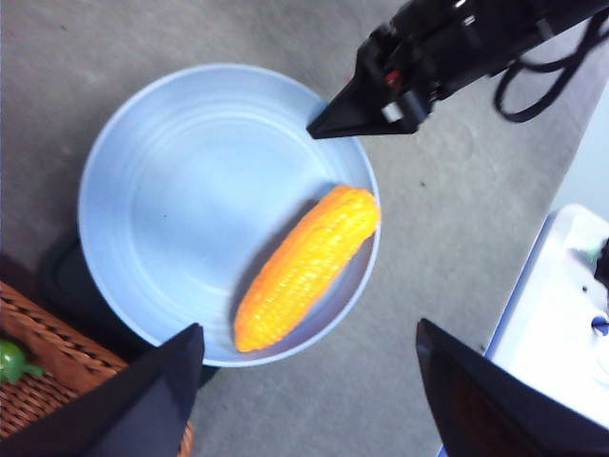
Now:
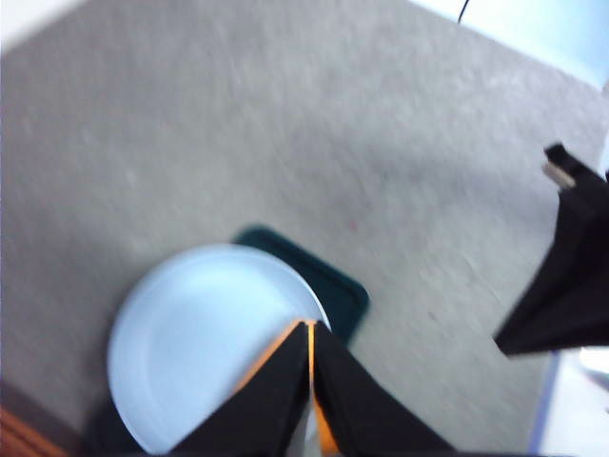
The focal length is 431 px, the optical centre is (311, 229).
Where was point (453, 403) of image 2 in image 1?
[434, 272]
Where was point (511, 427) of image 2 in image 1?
[489, 299]
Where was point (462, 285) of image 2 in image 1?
[460, 155]
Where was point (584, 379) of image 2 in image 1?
[569, 258]
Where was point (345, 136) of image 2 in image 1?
out of view
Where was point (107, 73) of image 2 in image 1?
out of view
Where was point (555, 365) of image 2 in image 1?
[542, 242]
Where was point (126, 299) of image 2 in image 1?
[81, 142]
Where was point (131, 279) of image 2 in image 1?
[87, 119]
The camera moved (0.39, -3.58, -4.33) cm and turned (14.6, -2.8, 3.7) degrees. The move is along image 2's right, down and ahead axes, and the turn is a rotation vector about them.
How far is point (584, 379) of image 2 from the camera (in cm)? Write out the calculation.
In image 1: (569, 258)
Lens distortion: small
Corrected for the turn = (569, 258) rotated by (-14.6, 2.8, -3.7) degrees = (617, 356)
Shift in x = 617 - 584 = 33 px
Pixels from centre = 617 - 311 = 306 px
Depth = (focal length * move right - pixels from centre * move ahead) / shift = (431 * 0.39 - 306 * (-4.33)) / 33 = (168.09 - (-1324.98)) / 33 = 1493.07 / 33 = 45.2 cm
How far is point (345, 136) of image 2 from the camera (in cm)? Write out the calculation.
In image 1: out of view, so can't triangulate
Depth ~ 59.8 cm
